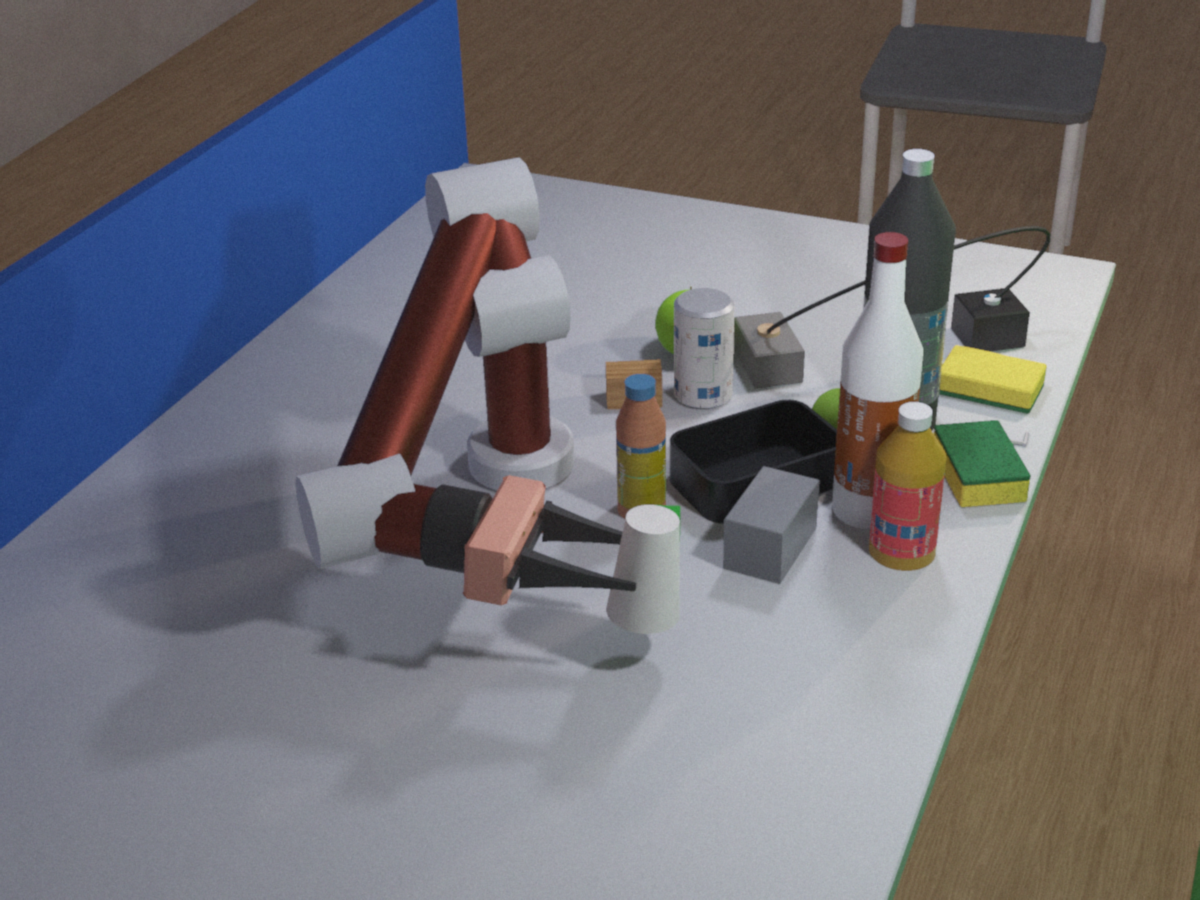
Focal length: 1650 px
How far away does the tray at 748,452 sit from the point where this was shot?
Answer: Approximately 1.8m.
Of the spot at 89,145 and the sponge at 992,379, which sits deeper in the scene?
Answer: It's the spot at 89,145.
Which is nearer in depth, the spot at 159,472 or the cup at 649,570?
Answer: That's the cup at 649,570.
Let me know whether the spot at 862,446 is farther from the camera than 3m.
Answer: no
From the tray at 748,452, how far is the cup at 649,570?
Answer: 0.4m
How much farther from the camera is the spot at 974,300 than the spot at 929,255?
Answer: Around 0.3m, I think.
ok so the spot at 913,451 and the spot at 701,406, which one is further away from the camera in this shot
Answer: I think the spot at 701,406.
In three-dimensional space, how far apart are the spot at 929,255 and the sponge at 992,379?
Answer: roughly 0.2m
